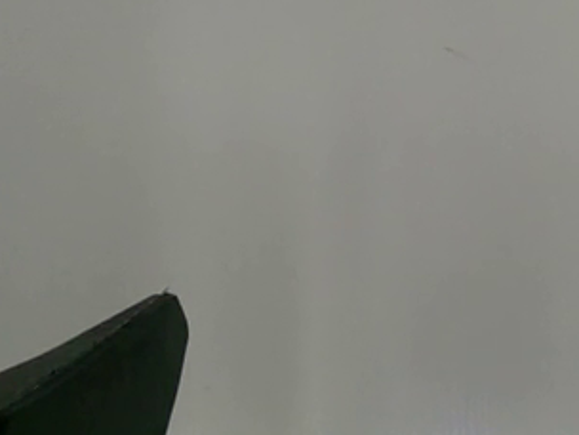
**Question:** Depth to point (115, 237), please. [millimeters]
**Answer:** 467 millimeters

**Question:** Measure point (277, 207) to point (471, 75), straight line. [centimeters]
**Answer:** 16.1 centimeters

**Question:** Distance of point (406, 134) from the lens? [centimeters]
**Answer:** 48.4 centimeters

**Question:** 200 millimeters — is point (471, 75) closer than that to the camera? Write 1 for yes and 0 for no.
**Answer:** 0

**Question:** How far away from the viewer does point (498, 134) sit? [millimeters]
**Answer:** 483 millimeters

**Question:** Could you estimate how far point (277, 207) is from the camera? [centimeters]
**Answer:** 47.1 centimeters

